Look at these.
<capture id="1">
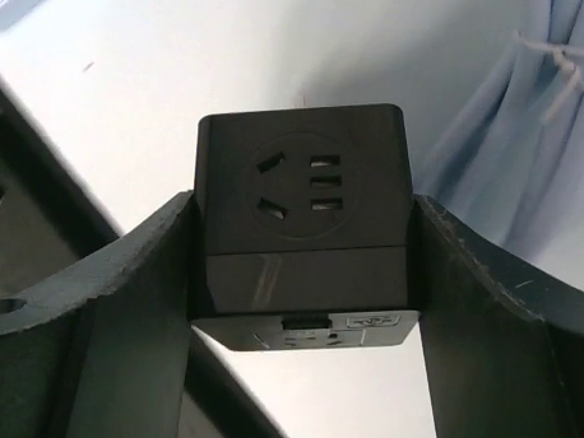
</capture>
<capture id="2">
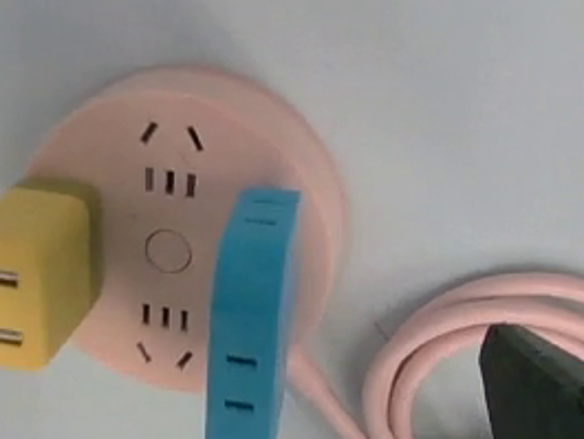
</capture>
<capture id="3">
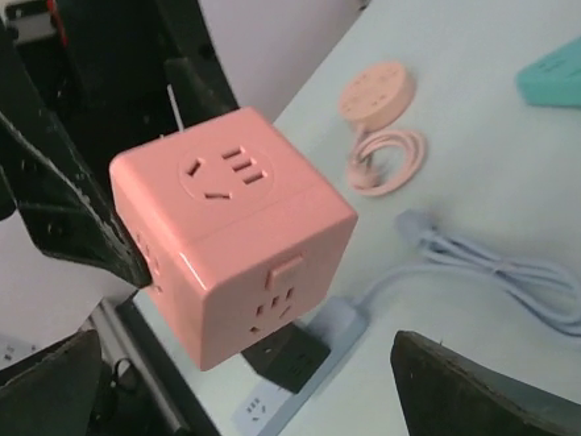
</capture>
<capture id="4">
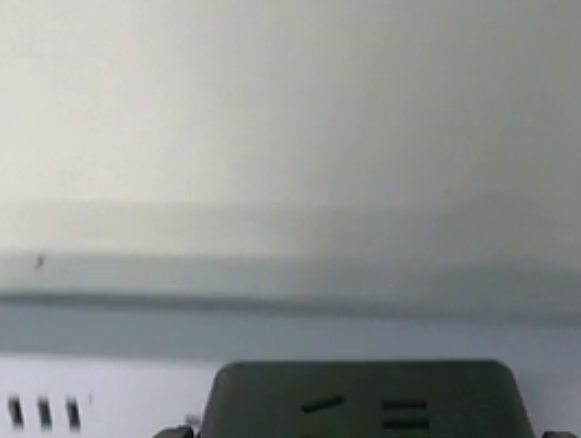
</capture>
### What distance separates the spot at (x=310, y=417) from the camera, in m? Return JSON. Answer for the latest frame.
{"result_m": 0.134}

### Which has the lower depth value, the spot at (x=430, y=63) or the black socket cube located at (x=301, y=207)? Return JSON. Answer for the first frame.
{"result": "black socket cube located at (x=301, y=207)"}

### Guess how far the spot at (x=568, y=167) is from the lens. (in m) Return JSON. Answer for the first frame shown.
{"result_m": 0.166}

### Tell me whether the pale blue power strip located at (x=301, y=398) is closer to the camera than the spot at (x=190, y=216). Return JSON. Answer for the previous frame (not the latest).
{"result": false}

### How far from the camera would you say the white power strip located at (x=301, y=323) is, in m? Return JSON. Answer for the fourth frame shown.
{"result_m": 0.207}

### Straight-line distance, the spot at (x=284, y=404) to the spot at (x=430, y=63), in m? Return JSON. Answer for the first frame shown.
{"result_m": 0.156}

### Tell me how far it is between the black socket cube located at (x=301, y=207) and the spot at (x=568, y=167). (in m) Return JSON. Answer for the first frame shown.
{"result_m": 0.095}

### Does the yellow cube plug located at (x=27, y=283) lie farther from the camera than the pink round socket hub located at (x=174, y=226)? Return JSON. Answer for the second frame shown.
{"result": false}

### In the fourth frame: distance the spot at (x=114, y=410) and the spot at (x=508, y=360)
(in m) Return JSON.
{"result_m": 0.089}

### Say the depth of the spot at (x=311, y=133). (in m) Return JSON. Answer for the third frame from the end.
{"result_m": 0.265}

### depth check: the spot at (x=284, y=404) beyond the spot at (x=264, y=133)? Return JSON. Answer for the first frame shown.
{"result": true}

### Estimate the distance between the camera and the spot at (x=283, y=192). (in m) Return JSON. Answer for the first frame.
{"result_m": 0.139}

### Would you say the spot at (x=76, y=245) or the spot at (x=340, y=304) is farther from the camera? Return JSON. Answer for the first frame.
{"result": "spot at (x=76, y=245)"}

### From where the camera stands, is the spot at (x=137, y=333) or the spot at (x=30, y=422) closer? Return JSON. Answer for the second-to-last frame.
{"result": "spot at (x=30, y=422)"}

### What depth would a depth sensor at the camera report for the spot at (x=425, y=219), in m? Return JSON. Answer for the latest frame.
{"result_m": 0.202}

